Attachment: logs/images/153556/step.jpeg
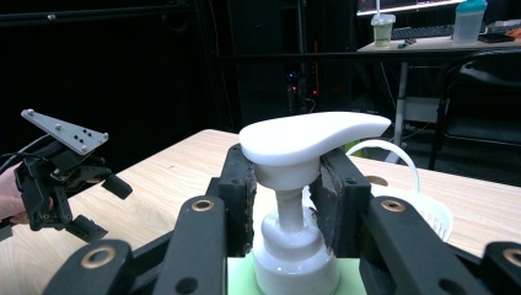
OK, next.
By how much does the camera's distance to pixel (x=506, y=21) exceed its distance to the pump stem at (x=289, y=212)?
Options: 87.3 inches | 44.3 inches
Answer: 44.3 inches
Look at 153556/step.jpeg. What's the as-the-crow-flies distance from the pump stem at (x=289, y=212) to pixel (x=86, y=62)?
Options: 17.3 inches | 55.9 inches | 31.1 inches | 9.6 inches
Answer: 55.9 inches
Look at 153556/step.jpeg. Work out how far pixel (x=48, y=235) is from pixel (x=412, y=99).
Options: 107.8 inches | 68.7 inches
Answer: 68.7 inches
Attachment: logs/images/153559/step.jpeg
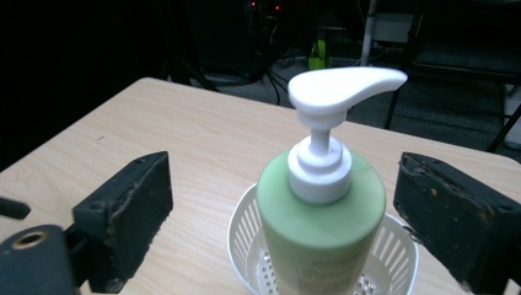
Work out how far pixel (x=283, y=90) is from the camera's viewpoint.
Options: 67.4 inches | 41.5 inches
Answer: 67.4 inches
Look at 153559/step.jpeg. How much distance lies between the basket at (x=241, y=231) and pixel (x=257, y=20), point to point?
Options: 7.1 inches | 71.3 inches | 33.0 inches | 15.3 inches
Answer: 71.3 inches
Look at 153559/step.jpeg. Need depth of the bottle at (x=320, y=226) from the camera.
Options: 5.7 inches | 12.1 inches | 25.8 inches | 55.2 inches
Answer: 5.7 inches
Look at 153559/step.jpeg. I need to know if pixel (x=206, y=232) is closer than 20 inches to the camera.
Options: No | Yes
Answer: Yes
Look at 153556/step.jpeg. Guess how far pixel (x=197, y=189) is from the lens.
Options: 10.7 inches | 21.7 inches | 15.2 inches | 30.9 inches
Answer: 21.7 inches
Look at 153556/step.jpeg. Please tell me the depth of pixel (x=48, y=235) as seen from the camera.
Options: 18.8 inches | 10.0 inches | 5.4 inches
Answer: 18.8 inches
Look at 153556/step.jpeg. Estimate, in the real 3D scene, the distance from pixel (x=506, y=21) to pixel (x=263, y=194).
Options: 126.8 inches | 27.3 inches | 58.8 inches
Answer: 58.8 inches
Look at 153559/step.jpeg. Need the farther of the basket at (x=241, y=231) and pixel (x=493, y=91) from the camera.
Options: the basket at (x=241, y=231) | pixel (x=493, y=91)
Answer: pixel (x=493, y=91)
